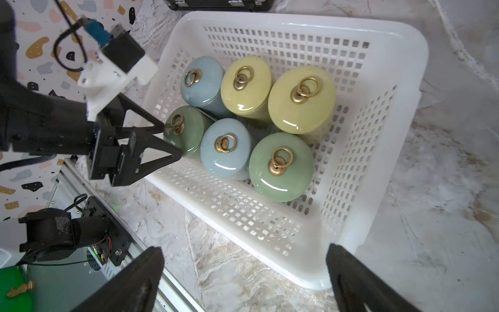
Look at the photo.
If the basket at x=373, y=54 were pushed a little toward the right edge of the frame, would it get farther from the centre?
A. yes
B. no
A
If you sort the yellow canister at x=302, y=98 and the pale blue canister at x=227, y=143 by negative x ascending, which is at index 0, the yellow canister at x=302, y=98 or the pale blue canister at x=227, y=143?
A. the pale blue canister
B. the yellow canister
B
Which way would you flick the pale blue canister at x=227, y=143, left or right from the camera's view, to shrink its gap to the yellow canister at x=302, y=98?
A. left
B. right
B
